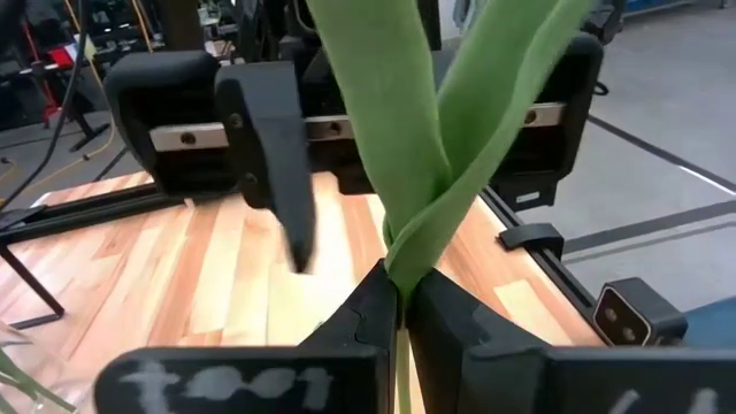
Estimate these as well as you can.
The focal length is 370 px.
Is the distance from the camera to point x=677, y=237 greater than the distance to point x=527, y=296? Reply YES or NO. YES
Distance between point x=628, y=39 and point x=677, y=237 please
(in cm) Point x=677, y=237 lies at a distance from point x=628, y=39 of about 322.1 centimeters.
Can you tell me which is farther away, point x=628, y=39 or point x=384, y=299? Depth comparison of point x=628, y=39 and point x=384, y=299: the farther is point x=628, y=39.
